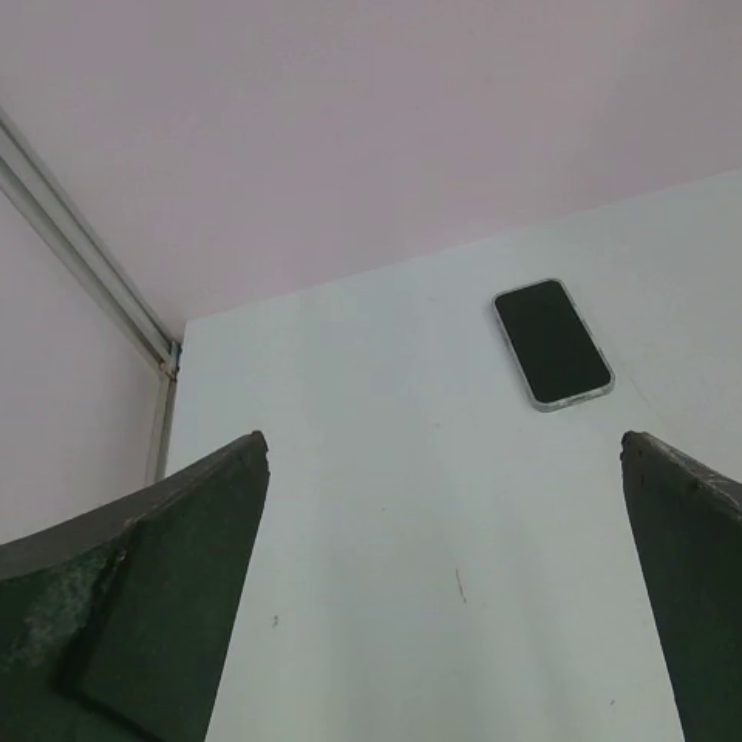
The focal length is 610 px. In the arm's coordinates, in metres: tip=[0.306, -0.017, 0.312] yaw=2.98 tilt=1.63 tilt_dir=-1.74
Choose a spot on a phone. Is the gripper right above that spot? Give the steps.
Phone: at (561, 364)
Where the gripper would land: (544, 732)
Error right in the image ≈ 0.047 m
Error up in the image ≈ 0.287 m
Image right, in the arm's axes = (cos(yaw), sin(yaw)) = (cos(2.98), sin(2.98)) = (-0.987, 0.161)
Image up, in the arm's axes = (-sin(yaw), cos(yaw)) = (-0.161, -0.987)
Move = error right · image right + error up · image up = 0.047 · (-0.987, 0.161) + 0.287 · (-0.161, -0.987) = (-0.093, -0.276) m
New position = tip + move = (0.306, -0.017) + (-0.093, -0.276) = (0.213, -0.293) m
Length of the move = √((-0.093)² + (-0.276)²) = 0.291 m
Lined up (within 0.02 m)? 0.291 ≥ 0.02, so no
